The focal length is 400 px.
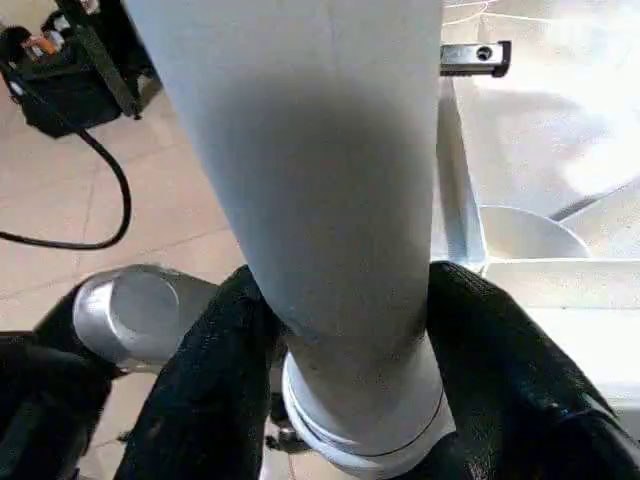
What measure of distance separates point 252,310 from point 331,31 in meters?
0.057

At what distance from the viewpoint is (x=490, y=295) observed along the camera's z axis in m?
0.082

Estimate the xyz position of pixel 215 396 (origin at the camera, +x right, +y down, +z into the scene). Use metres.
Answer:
(-0.018, 0.026, 0.067)

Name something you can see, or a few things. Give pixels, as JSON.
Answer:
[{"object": "cable", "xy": [127, 199]}]

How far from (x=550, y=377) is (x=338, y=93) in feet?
0.179

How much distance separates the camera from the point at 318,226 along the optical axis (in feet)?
0.207

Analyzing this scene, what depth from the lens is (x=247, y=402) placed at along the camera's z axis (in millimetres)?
72

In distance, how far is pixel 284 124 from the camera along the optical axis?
0.051 meters

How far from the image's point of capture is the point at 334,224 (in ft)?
0.205

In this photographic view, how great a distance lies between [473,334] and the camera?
7.7 cm

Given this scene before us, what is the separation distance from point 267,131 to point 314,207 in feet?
0.045

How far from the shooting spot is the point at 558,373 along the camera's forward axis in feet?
0.207

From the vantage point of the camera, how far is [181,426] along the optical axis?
6.3cm

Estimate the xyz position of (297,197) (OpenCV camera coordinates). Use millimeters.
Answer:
(-3, -7, 59)
